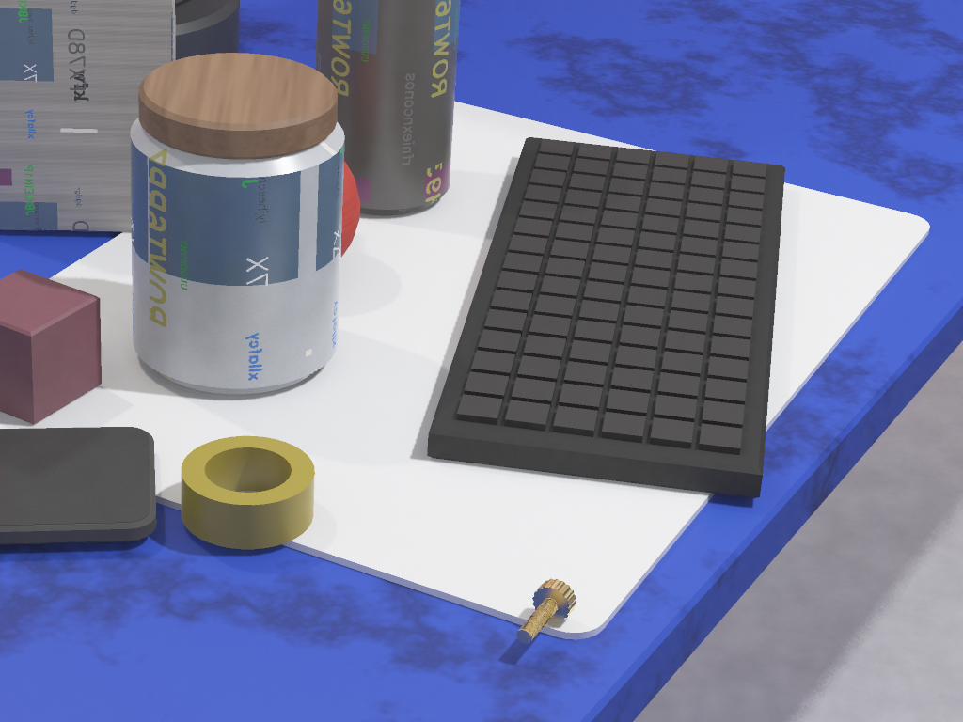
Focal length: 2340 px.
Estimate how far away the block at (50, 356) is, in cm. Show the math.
Actual span ≈ 5.4 cm
Endpoints: (50, 280), (50, 414)
Span in pixels = 414 − 280 = 134 px
Depth = focal length × actual span ÷ span in pixels = 2340 × 5.4 ÷ 134 = 94.3 cm
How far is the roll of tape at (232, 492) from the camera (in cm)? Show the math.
Actual span ≈ 4.8 cm
Endpoints: (181, 492), (313, 492)
Span in pixels = 313 − 181 = 132 px
Depth = focal length × actual span ÷ span in pixels = 2340 × 4.8 ÷ 132 = 85.1 cm
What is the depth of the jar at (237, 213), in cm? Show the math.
Actual span ≈ 13.9 cm
Endpoints: (237, 53), (237, 393)
Span in pixels = 393 − 53 = 340 px
Depth = focal length × actual span ÷ span in pixels = 2340 × 13.9 ÷ 340 = 95.7 cm
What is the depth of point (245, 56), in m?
0.957
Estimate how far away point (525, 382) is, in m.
0.941
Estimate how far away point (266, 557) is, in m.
0.854
